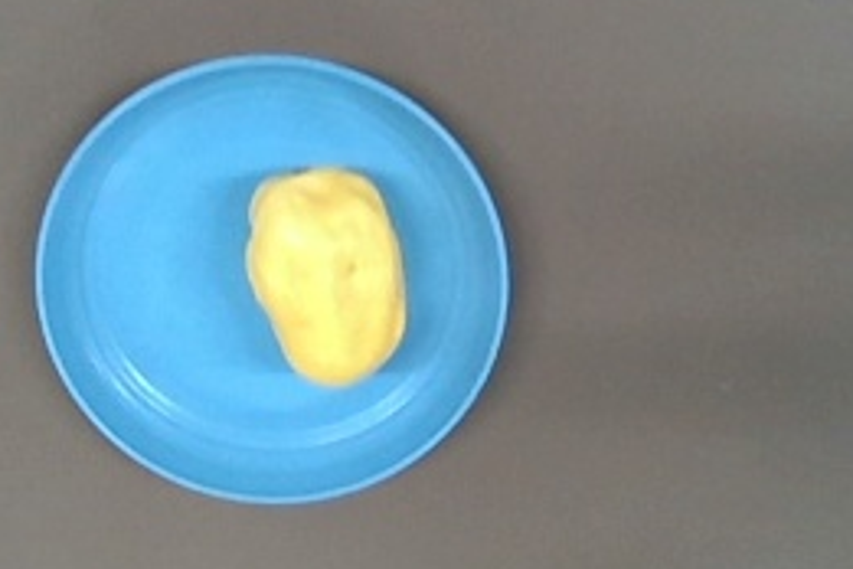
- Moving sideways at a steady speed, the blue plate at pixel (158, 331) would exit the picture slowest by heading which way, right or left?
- Right
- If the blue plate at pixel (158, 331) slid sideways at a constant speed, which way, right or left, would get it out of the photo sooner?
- Left
